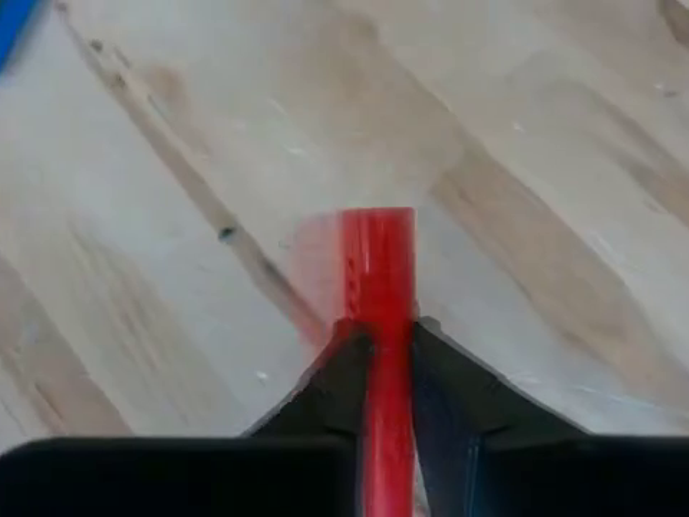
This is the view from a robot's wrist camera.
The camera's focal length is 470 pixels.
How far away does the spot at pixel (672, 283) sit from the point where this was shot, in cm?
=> 16.2 centimetres.
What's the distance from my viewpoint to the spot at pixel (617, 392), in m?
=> 0.162 metres.
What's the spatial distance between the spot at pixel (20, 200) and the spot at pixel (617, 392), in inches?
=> 10.1 inches.
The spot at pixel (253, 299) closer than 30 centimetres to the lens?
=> Yes.
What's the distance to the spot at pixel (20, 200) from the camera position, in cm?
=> 20.8 centimetres.
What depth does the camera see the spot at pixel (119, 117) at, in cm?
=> 20.4 centimetres.
